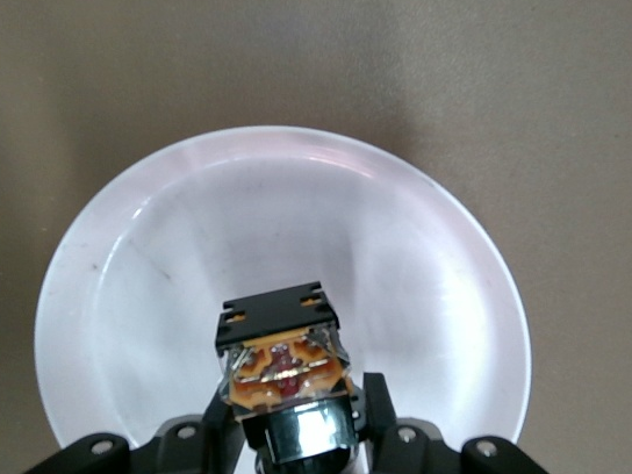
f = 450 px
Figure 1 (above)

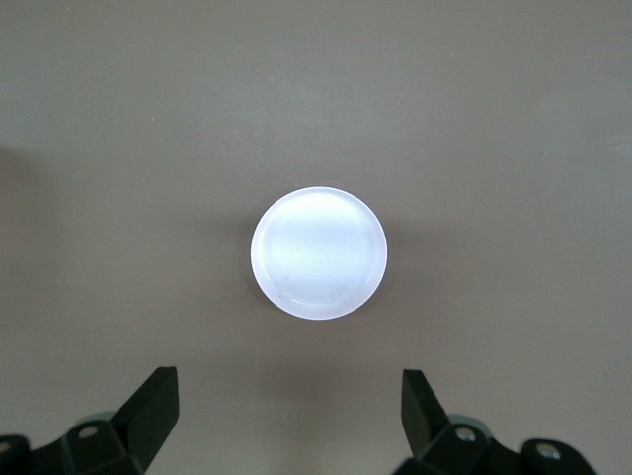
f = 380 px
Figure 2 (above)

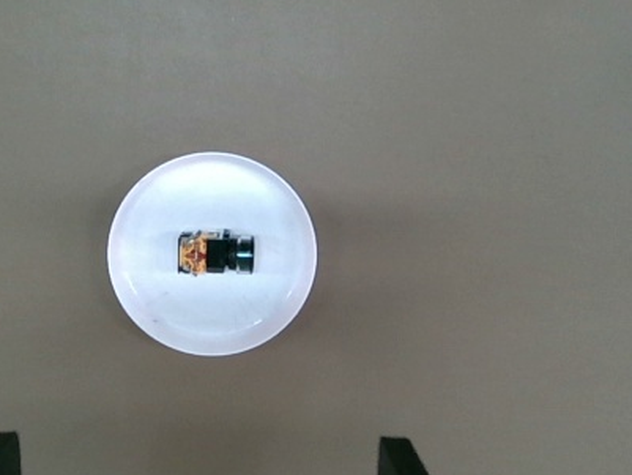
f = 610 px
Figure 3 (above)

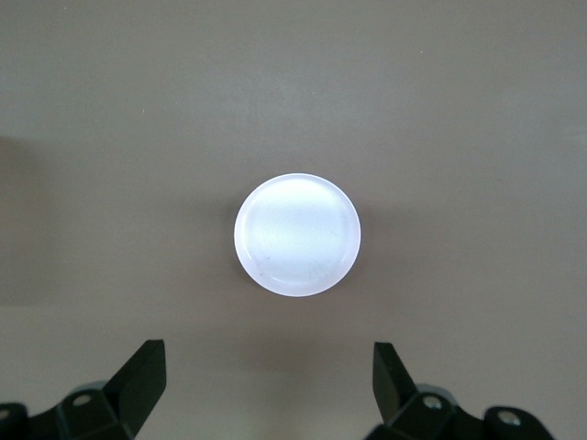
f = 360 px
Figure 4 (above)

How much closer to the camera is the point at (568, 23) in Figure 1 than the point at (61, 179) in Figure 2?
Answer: 14.1 inches.
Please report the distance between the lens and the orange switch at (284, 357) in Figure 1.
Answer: Approx. 4.9 inches.
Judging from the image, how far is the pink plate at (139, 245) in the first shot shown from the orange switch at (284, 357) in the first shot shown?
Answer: Approx. 3.2 inches.
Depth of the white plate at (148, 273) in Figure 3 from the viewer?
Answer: Approx. 21.2 inches.
